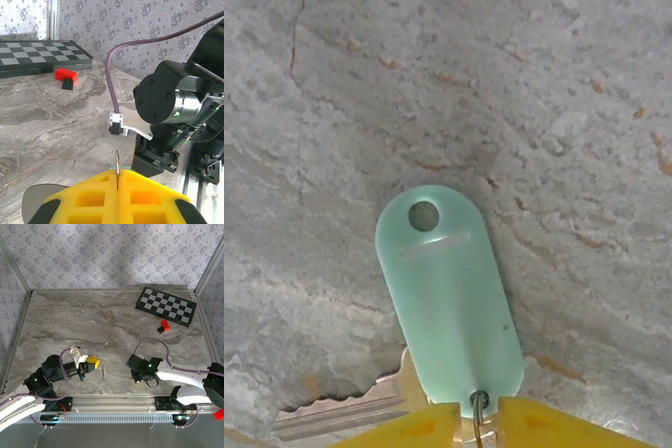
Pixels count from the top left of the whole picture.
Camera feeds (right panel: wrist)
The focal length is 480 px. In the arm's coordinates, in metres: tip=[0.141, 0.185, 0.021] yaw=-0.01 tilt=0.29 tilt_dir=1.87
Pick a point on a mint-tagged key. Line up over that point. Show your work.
Mint-tagged key: pixel (446, 297)
Where the gripper would land: (483, 406)
Error right in the image ≈ -0.007 m
Error up in the image ≈ 0.024 m
Image right, in the arm's axes = (cos(yaw), sin(yaw)) = (cos(-0.01), sin(-0.01)) = (1.000, -0.010)
Image up, in the arm's axes = (-sin(yaw), cos(yaw)) = (0.010, 1.000)
Move = error right · image right + error up · image up = -0.007 · (1.000, -0.010) + 0.024 · (0.010, 1.000) = (-0.007, 0.024) m
New position = tip + move = (0.141, 0.185) + (-0.007, 0.024) = (0.134, 0.209) m
Length of the move = √((-0.007)² + 0.024²) = 0.025 m
Lined up before the move (within 0.02 m)? 0.025 ≥ 0.02, so no
